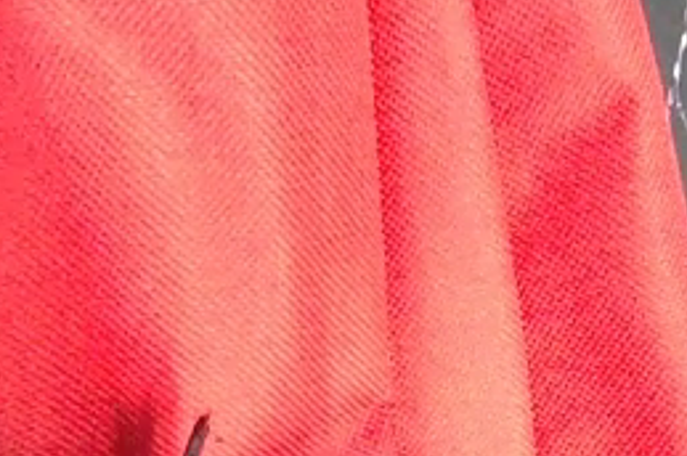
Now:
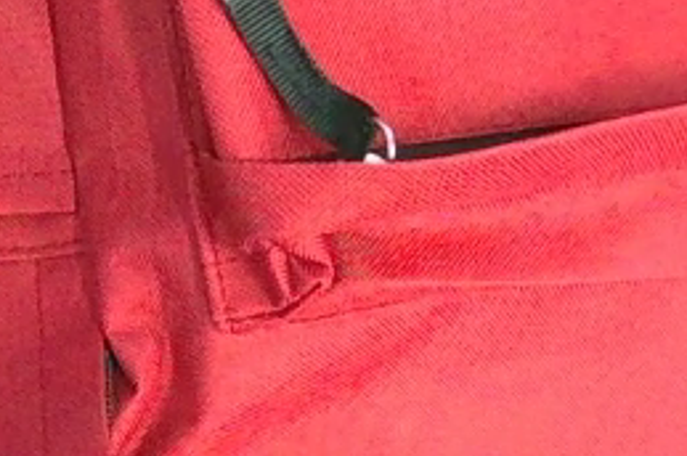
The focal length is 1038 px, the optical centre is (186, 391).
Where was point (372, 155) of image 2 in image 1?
out of view
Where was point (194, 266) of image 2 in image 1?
out of view
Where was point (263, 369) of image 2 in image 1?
out of view
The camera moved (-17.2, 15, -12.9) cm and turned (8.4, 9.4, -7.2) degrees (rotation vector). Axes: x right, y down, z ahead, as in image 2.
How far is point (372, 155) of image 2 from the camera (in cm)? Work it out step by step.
Match in image 1: out of view, so can't triangulate
Depth by eye ≈ 20.6 cm
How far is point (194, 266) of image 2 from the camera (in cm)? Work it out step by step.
Match in image 1: out of view, so can't triangulate
Depth by eye ≈ 23.1 cm
